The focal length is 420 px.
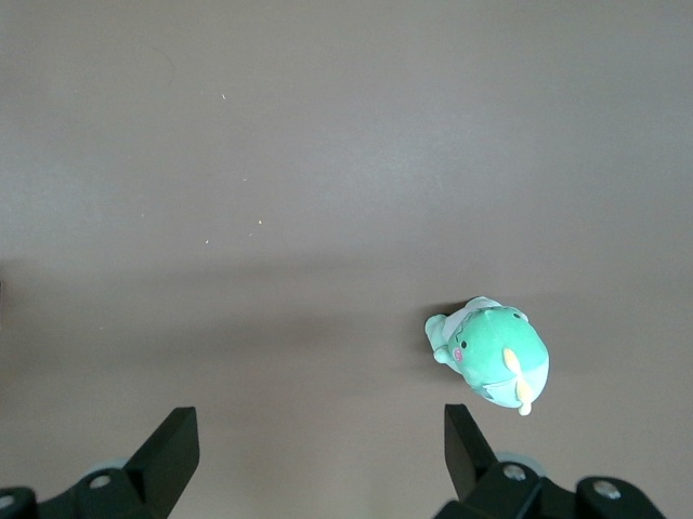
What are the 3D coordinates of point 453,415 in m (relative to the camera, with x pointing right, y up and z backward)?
(0.040, -0.059, -0.160)

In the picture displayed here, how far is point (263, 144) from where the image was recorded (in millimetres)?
580

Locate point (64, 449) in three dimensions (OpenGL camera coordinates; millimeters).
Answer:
(-437, -289, -637)

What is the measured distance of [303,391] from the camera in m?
0.629

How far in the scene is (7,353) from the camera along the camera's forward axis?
0.617 meters

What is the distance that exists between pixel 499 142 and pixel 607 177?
0.165 m

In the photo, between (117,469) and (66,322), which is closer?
(117,469)

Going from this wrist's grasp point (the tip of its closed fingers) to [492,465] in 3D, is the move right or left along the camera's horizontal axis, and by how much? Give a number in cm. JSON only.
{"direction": "right", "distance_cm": 4.9}

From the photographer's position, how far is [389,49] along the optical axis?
56.5 centimetres

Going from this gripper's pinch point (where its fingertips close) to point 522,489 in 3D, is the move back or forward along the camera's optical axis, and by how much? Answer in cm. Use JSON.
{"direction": "back", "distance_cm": 6.6}

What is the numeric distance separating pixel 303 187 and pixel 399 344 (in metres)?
0.267

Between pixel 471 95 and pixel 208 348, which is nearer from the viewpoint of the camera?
pixel 471 95

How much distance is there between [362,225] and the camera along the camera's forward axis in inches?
23.49

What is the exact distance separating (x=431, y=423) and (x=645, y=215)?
437mm

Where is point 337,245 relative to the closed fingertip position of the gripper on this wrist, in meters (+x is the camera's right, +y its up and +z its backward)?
(-0.006, 0.082, -0.436)

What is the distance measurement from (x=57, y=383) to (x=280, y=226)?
1.359ft

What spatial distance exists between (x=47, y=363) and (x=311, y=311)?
0.404m

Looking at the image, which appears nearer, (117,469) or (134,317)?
(117,469)

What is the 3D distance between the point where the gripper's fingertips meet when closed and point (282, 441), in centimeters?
53.1

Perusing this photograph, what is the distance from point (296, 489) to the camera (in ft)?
2.133

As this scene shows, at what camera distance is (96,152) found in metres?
0.580

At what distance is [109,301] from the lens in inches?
23.95

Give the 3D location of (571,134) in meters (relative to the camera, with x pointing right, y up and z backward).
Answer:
(0.311, 0.178, -0.582)

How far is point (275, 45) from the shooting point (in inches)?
22.17

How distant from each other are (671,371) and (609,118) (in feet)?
1.287
